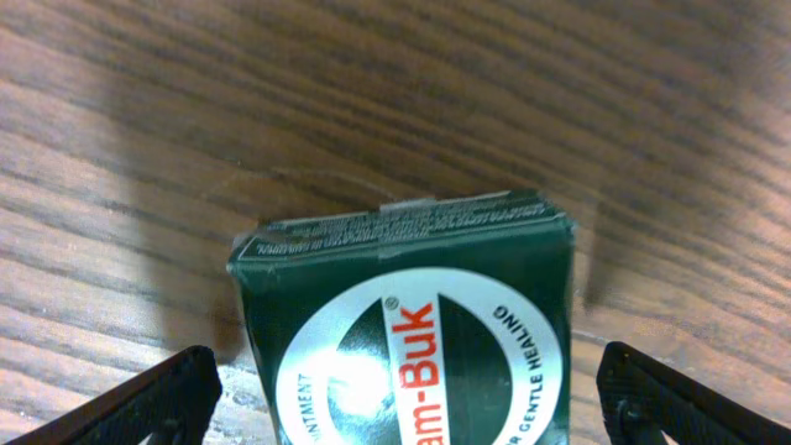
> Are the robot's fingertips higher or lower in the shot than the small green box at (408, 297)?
lower
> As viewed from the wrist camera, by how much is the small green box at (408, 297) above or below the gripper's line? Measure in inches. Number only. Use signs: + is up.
1.2
